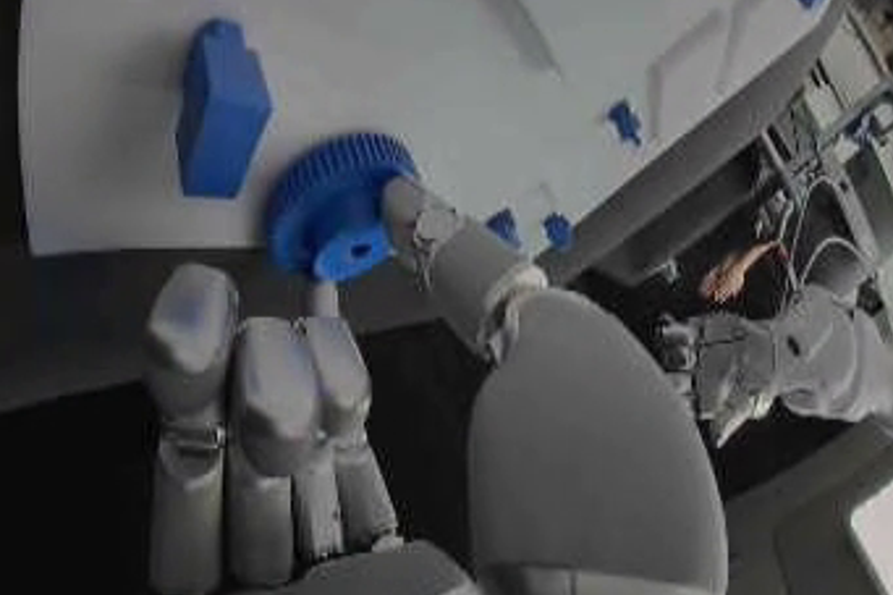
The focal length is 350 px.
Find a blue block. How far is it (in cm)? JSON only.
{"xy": [229, 106], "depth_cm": 5.2}
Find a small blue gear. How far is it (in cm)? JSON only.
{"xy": [323, 218], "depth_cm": 11.1}
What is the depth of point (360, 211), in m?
0.111
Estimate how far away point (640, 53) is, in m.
0.126
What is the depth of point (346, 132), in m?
0.108
